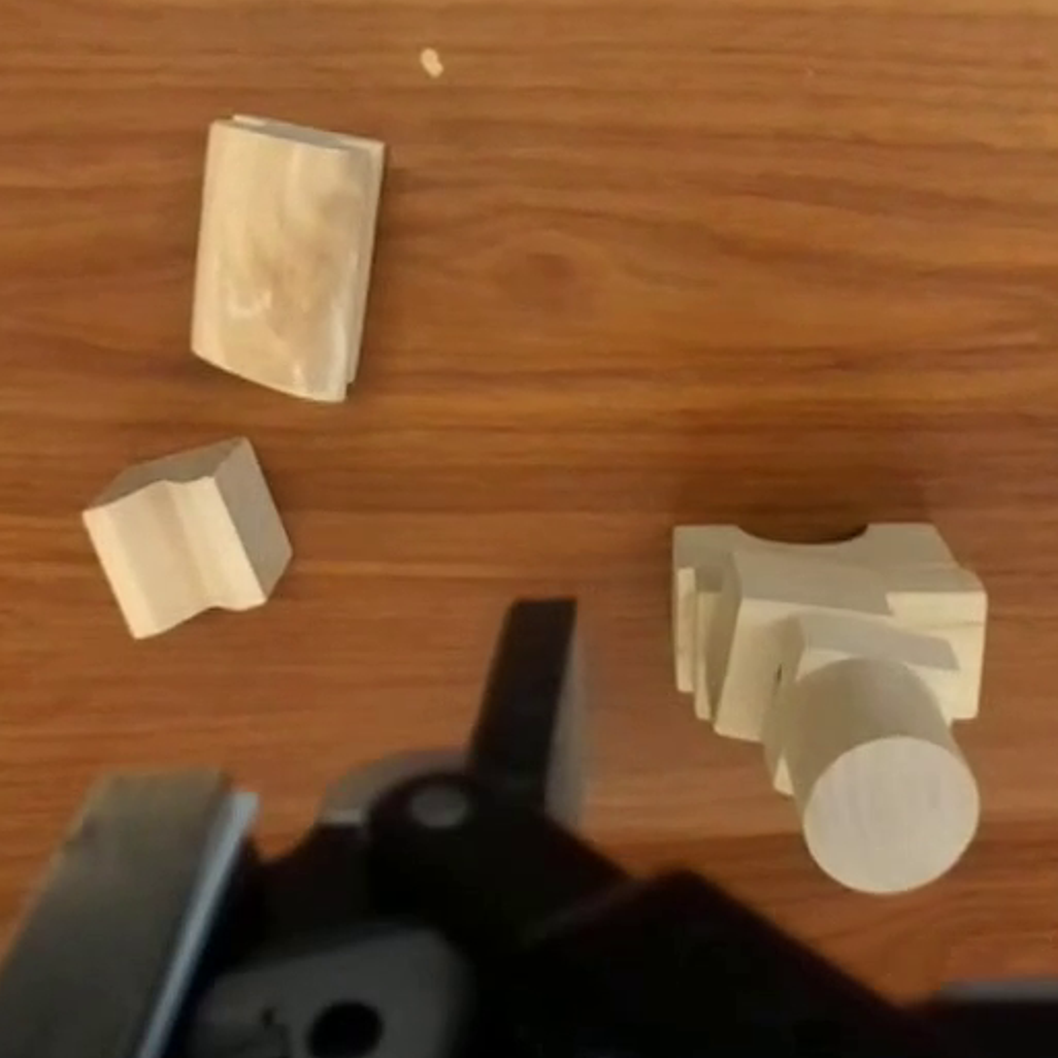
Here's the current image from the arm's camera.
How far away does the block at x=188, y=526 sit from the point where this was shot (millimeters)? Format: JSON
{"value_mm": 323}
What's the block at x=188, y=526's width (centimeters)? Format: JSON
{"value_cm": 3.7}
